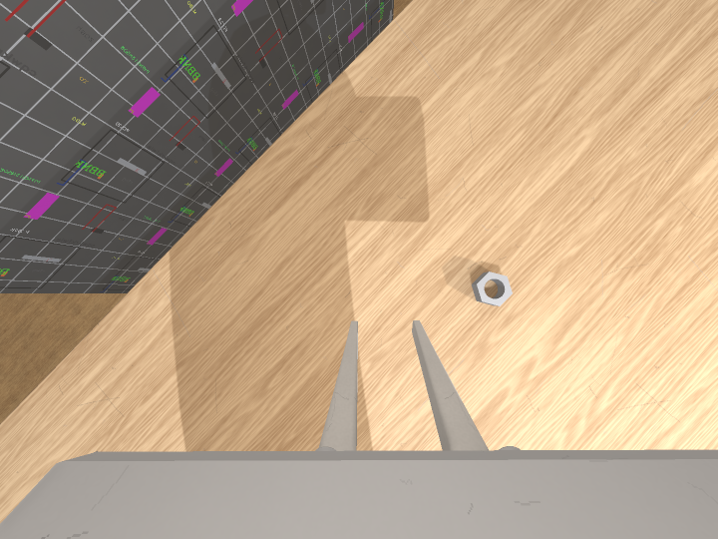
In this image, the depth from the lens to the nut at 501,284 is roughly 24 cm.
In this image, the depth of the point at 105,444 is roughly 26 cm.
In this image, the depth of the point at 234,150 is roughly 61 cm.
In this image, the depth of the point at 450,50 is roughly 27 cm.
